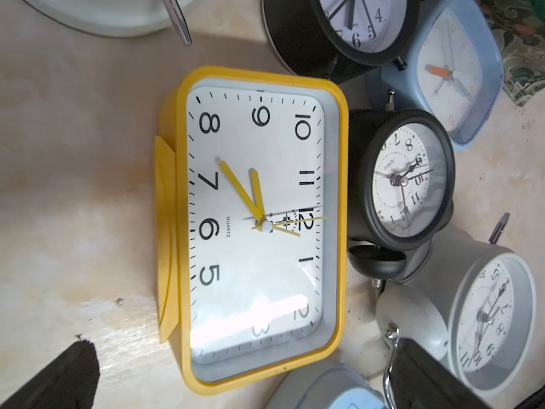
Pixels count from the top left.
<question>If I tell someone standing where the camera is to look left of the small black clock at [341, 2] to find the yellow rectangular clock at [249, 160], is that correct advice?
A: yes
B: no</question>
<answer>A</answer>
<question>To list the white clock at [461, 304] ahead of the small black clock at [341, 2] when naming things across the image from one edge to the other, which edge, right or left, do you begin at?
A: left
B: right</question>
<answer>B</answer>
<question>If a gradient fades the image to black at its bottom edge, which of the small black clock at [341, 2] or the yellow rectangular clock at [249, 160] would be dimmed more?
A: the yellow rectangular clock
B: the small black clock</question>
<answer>A</answer>
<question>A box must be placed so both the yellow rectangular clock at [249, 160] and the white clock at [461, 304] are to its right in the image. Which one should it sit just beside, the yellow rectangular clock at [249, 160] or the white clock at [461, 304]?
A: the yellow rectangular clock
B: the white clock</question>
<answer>A</answer>
